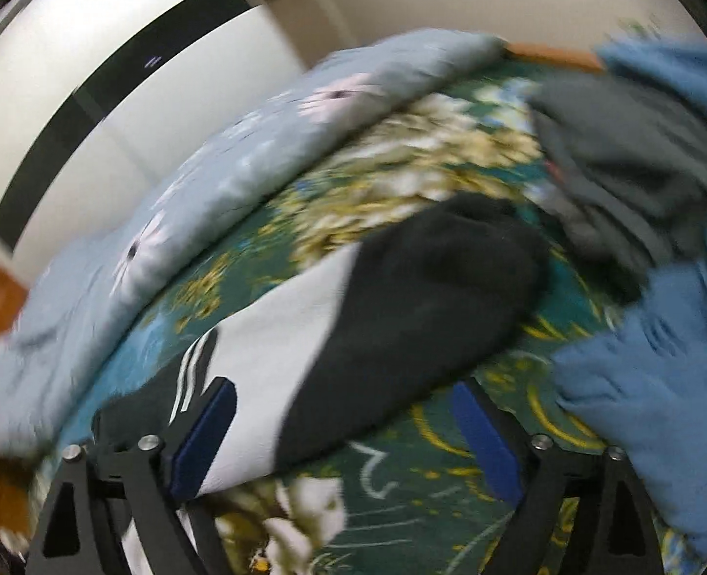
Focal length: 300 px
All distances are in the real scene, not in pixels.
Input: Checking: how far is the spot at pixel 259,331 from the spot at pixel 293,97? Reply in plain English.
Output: Somewhere around 50.9 centimeters.
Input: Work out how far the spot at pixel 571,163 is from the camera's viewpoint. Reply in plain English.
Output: About 14.3 centimeters.
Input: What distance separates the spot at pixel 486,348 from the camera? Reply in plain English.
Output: Looks like 16.3 centimeters.
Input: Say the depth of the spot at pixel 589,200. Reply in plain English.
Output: Roughly 13.2 centimeters from the viewpoint.
